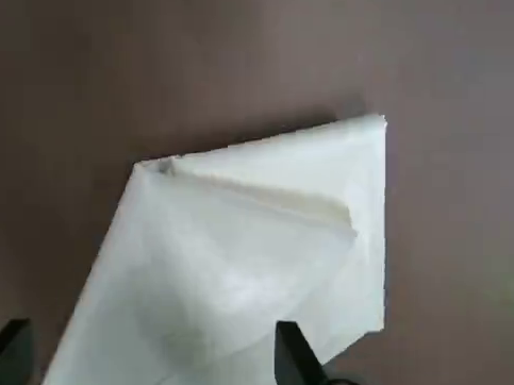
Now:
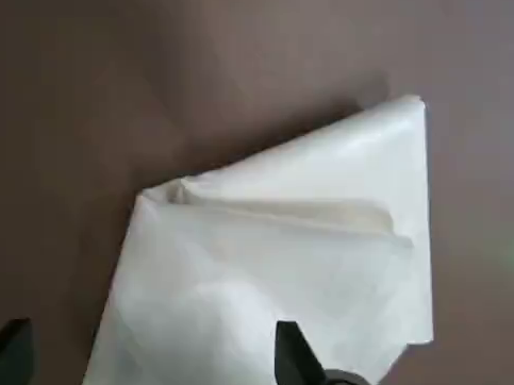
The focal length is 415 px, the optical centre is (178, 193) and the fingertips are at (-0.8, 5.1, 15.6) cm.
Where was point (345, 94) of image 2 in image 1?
[323, 104]
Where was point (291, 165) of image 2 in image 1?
[267, 157]
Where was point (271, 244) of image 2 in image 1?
[242, 218]
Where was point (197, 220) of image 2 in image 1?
[182, 190]
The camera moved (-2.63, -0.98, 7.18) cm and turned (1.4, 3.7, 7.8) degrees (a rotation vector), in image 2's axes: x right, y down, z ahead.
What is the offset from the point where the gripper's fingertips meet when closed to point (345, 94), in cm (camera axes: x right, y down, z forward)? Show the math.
Match in image 1: (323, 104)
Lens distortion: small
With the camera's turn undone = (323, 104) rotated by (-1.4, -3.7, -7.8) degrees = (281, 100)
Shift in x = 281 - 345 = -64 px
Pixels from centre = 281 - 178 = 103 px
Depth = (focal length × move right - pixels from centre × move ahead) / shift = (415 × (-2.63) - 103 × 7.18) / (-64) = (-1091.45 - 739.54) / (-64) = -1830.99 / (-64) = 28.6 cm
Right of the camera = (x - centre x) × depth / focal length = (345 - 178) × 28.6 / 415 = 11.5 cm
Down from the camera = (y - centre y) × depth / focal length = (94 - 193) × 28.6 / 415 = -6.8 cm
From the fingertips = (right, down, depth) - fingertips = (11.5, -6.8, 28.6) - (-0.8, 5.1, 15.6) = (12.3, -11.9, 13.0) cm
Between the fingers? no
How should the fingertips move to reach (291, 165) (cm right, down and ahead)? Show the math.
Match in image 1: (267, 157)
Lens distortion: small
With the camera's turn undone = (267, 157) rotated by (-1.4, -3.7, -7.8) degrees = (234, 158)
Shift in x = 234 - 291 = -57 px
Pixels from centre = 234 - 178 = 56 px
Depth = (focal length × move right - pixels from centre × move ahead) / shift = (415 × (-2.63) - 56 × 7.18) / (-57) = (-1091.45 - 402.08) / (-57) = -1493.53 / (-57) = 26.2 cm
Right of the camera = (x - centre x) × depth / focal length = (291 - 178) × 26.2 / 415 = 7.1 cm
Down from the camera = (y - centre y) × depth / focal length = (165 - 193) × 26.2 / 415 = -1.8 cm
From the fingertips = (right, down, depth) - fingertips = (7.1, -1.8, 26.2) - (-0.8, 5.1, 15.6) = (7.9, -6.9, 10.6) cm
Between the fingers? no
